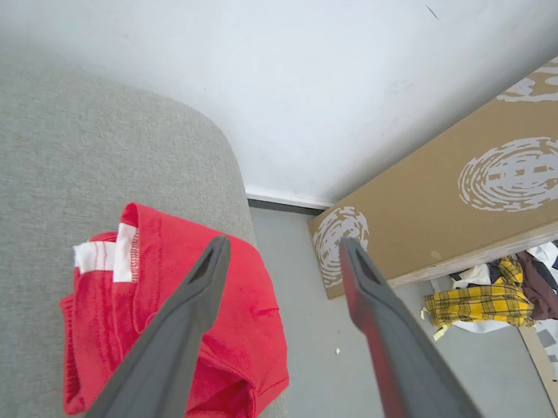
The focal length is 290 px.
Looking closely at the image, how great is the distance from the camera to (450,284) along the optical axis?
1.005 m

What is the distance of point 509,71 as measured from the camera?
51.9 centimetres

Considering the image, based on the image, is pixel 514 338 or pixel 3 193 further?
pixel 514 338

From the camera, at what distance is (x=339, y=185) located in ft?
2.559

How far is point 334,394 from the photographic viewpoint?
2.117 ft

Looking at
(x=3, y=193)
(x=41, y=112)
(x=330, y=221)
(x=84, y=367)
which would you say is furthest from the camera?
(x=330, y=221)

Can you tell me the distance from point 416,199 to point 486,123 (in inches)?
7.56

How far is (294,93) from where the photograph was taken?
473mm

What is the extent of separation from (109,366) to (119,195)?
5.46 inches

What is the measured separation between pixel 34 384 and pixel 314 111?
1.634 feet

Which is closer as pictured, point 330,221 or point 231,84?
point 231,84

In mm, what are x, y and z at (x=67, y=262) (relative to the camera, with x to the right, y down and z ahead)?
(-147, 37, 198)

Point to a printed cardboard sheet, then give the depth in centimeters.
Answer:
(496, 232), 50.2 centimeters

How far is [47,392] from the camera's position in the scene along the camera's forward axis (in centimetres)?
16.1

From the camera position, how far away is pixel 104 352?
0.156 m

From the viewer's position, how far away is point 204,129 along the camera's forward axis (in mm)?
364

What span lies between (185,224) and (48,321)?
0.104 m

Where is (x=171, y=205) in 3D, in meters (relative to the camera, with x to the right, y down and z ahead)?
(-0.100, -0.003, 0.269)
